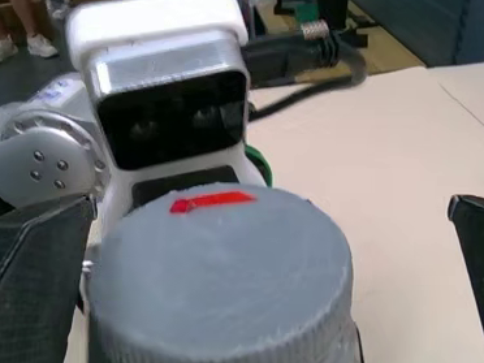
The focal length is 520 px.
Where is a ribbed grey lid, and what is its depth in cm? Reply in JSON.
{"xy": [219, 299], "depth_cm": 8.1}
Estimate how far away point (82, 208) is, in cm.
9.5
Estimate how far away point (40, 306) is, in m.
0.07
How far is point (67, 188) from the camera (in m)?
0.25
